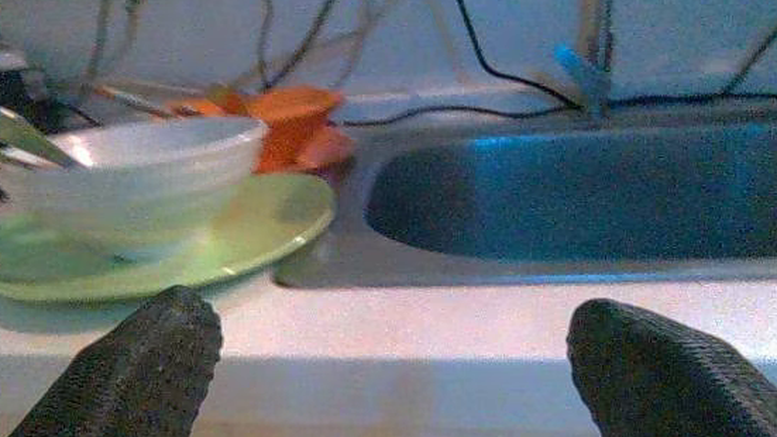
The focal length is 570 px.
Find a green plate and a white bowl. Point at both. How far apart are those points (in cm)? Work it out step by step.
Green plate: at (278, 212), depth ~ 39.4 cm
White bowl: at (153, 183), depth ~ 29.7 cm
Gap in the image plane ~ 5.4 cm
Depth gap = 39.4 - 29.7 = 9.7 cm
Distance = sqrt(gap in the image plane**2 + depth gap**2) = sqrt(5.4**2 + 9.7**2) = 11.1 cm
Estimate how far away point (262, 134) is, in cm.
34.0
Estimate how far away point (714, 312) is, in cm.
24.2
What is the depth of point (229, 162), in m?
0.316
